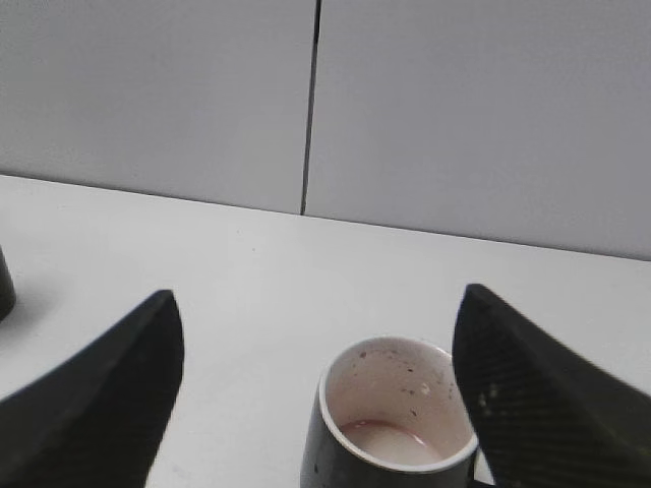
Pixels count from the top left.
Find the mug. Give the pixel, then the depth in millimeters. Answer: <392, 428>, 298 mm
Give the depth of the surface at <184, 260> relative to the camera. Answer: 443 mm.
